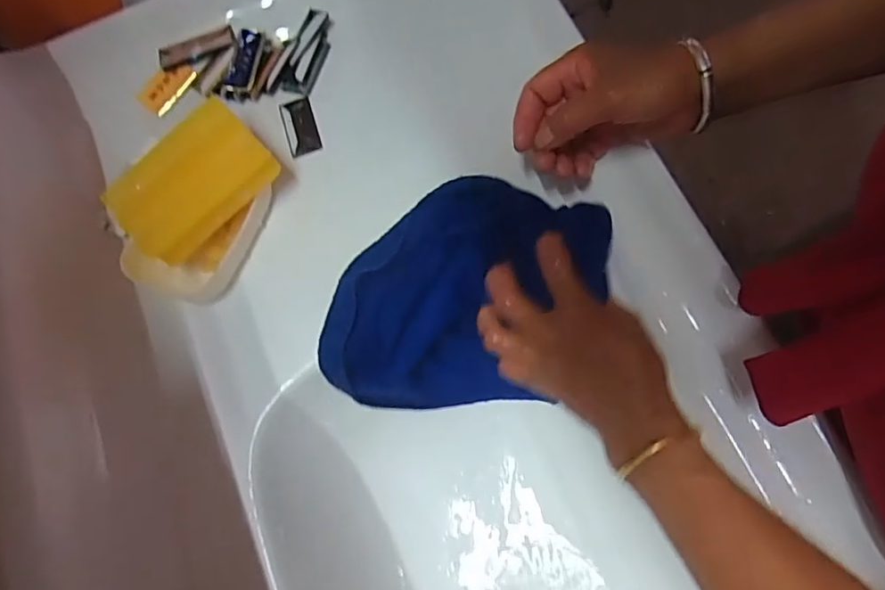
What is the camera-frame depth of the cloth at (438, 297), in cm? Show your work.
Opposite edges: (333, 295), (609, 295)
True size across the line of sight: about 21.3 cm
Size in pixels = 609 - 333 = 276 px
Focal length: about 570 px
Distance from the camera = focal length * true size / size in pixels = 570 * 21.3 / 276 = 44.0 cm
